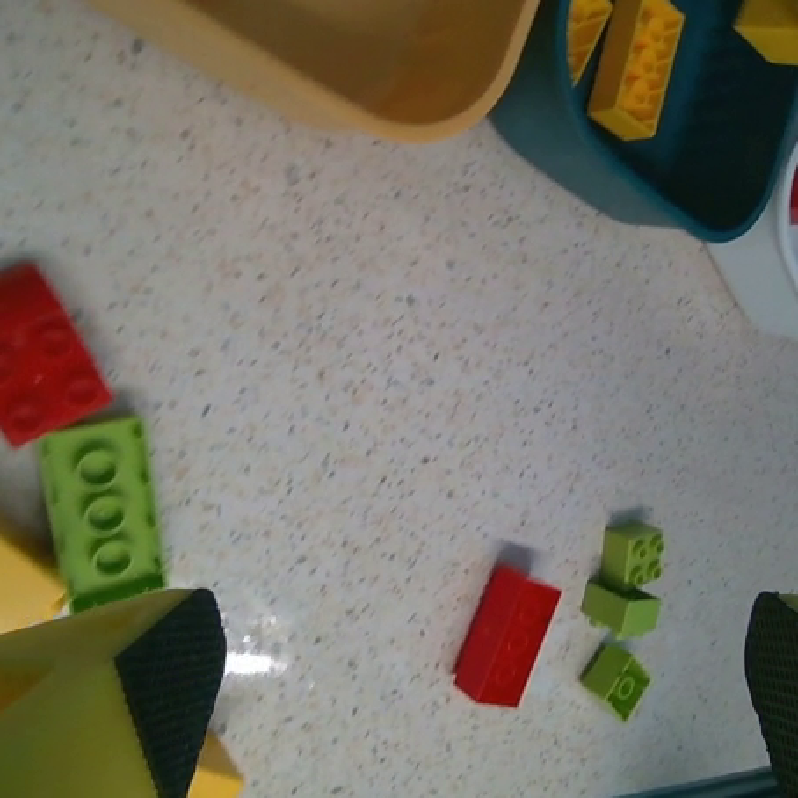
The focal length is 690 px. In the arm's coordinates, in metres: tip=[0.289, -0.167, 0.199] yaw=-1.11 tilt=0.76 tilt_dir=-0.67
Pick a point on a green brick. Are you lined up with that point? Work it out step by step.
Green brick: pixel (94, 464)
Where the gripper would land if lowered straight down: (133, 403)
Offset right in the picture ≈ -0.015 m
Offset up in the picture ≈ -0.017 m
Picture right, in the arm's axes = (cos(yaw), sin(yaw)) = (cos(-1.11), sin(-1.11)) = (0.445, -0.896)
Picture up, in the arm's axes = (-sin(yaw), cos(yaw)) = (0.896, 0.445)
Move = offset right · picture right + offset up · picture up = -0.015 · (0.445, -0.896) + (-0.017) · (0.896, 0.445) = (-0.022, 0.006) m
Target = tip + move = (0.289, -0.167) + (-0.022, 0.006) = (0.267, -0.161) m
Distance to move = √((-0.022)² + 0.006²) = 0.023 m
Lined up (within 0.02 m)? 0.023 ≥ 0.02, so no
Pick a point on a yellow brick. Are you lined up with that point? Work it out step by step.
Yellow brick: pixel (640, 46)
Where the gripper would land if lowered straight down: (133, 403)
Offset right in the picture ≈ 0.235 m
Offset up in the picture ≈ 0.150 m
Picture right, in the arm's axes = (cos(yaw), sin(yaw)) = (cos(-1.11), sin(-1.11)) = (0.445, -0.896)
Picture up, in the arm's axes = (-sin(yaw), cos(yaw)) = (0.896, 0.445)
Move = offset right · picture right + offset up · picture up = 0.235 · (0.445, -0.896) + 0.150 · (0.896, 0.445) = (0.239, -0.144) m
Target = tip + move = (0.289, -0.167) + (0.239, -0.144) = (0.528, -0.311) m
Distance to move = √(0.239² + (-0.144)²) = 0.279 m
Lined up (within 0.02 m)? 0.279 ≥ 0.02, so no
